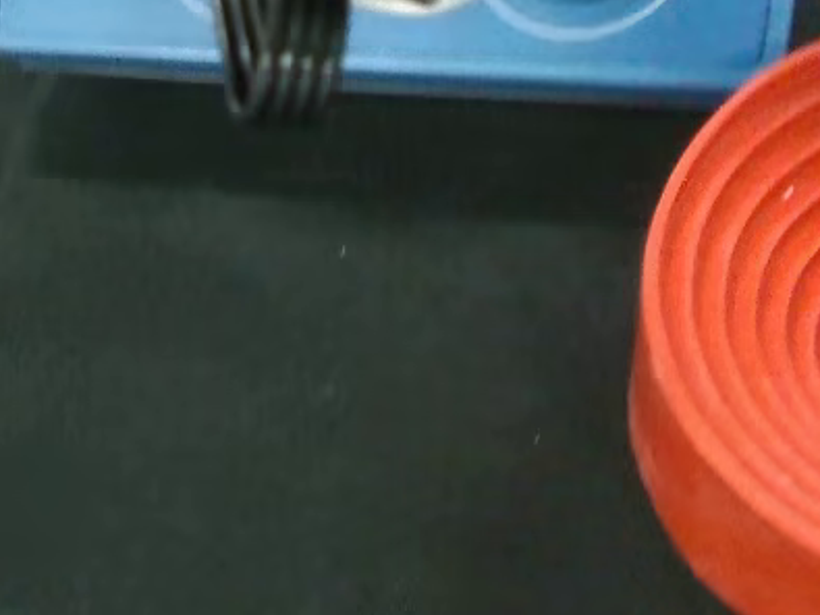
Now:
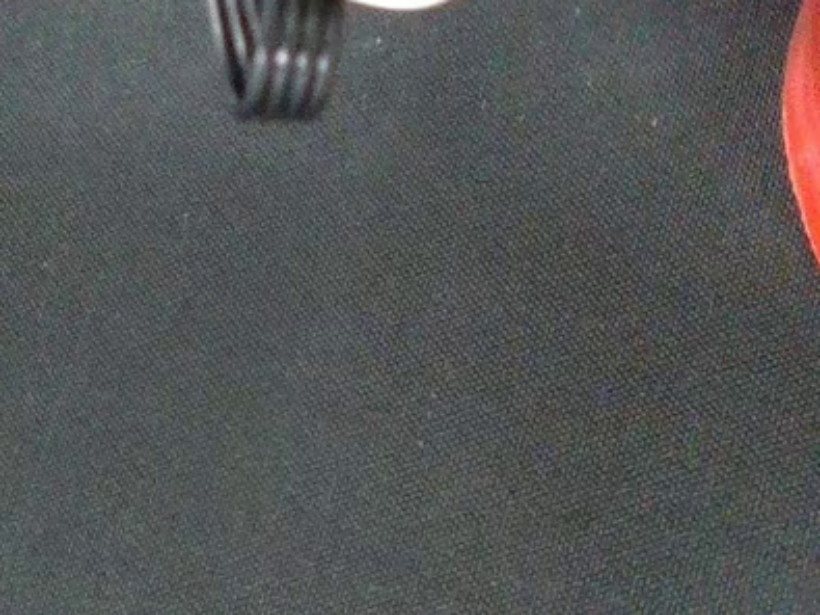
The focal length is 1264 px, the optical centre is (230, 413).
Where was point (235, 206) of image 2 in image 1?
[229, 518]
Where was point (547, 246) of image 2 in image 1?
[468, 534]
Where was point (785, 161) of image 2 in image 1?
[637, 461]
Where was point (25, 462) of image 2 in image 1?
out of view
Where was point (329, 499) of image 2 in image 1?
out of view
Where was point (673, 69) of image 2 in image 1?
[547, 398]
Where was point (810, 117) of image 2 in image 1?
[643, 433]
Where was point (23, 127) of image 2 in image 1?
[63, 468]
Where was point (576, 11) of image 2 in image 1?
[471, 359]
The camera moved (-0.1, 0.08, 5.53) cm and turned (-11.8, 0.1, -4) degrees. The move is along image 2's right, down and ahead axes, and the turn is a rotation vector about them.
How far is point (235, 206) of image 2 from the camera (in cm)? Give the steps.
In image 1: (229, 518)
Lens distortion: small
Without the rotation = (229, 518) rotated by (11.8, -0.1, 4) degrees = (229, 256)
Disparity in y = 256 - 206 = 50 px
Pixels from centre = 256 - 413 = -157 px
Depth = (focal length * move down - pixels from centre * move ahead) / disparity = (1264 * 0.08 - (-157) * 5.53) / 50 = (101.12 - (-868.21)) / 50 = 969.33 / 50 = 19.4 cm
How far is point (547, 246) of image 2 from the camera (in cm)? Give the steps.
In image 1: (468, 534)
Lens distortion: small
Without the rotation = (468, 534) rotated by (11.8, -0.1, 4) degrees = (466, 289)
Disparity in x = 466 - 547 = -81 px
Pixels from centre = 466 - 230 = 236 px
Depth = (focal length * move right - pixels from centre * move ahead) / disparity = (1264 * (-0.1) - 236 * 5.53) / (-81) = (-126.4 - 1305.08) / (-81) = -1431.48 / (-81) = 17.7 cm
